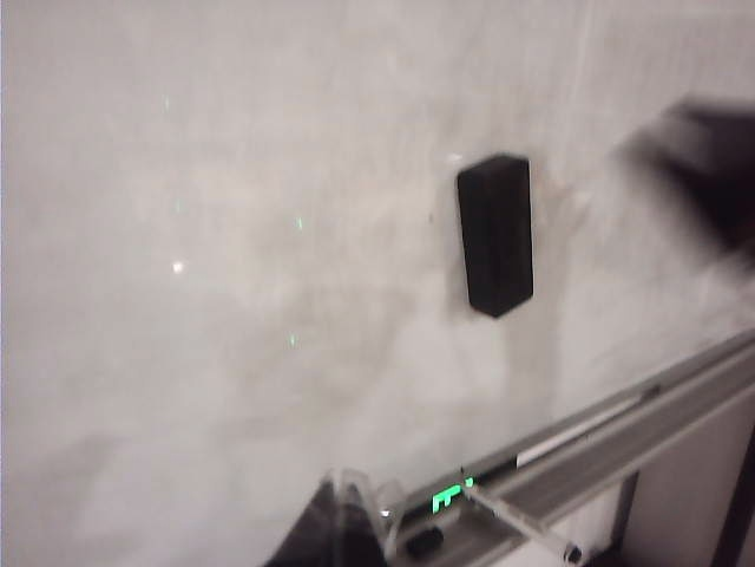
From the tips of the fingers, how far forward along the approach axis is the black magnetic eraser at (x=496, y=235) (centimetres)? 31.5 cm
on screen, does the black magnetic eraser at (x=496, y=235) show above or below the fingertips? above
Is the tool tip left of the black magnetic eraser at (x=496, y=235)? yes
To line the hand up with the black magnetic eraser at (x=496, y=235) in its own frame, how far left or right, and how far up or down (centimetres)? right 9.0 cm / down 8.7 cm
